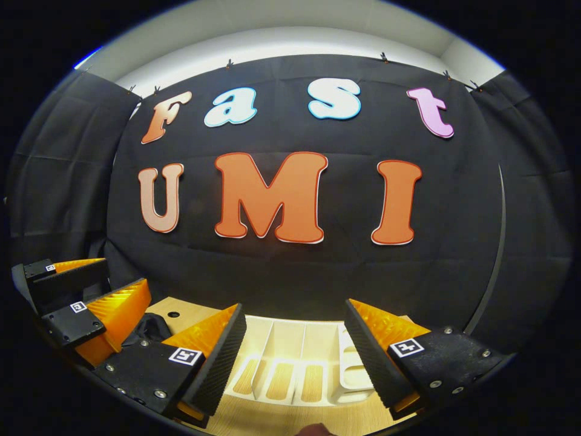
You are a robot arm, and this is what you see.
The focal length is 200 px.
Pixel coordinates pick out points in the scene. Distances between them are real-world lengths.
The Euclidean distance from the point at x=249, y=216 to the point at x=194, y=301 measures 520 mm.
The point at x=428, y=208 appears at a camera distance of 538 mm.
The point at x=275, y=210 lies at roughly 584 mm from the camera.
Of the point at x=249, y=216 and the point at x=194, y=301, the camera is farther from the point at x=194, y=301.
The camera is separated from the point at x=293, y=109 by 558 mm.
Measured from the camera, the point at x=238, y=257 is 634 mm away.
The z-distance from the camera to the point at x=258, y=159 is 579 mm.
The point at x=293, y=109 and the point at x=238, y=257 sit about 604 mm from each other.
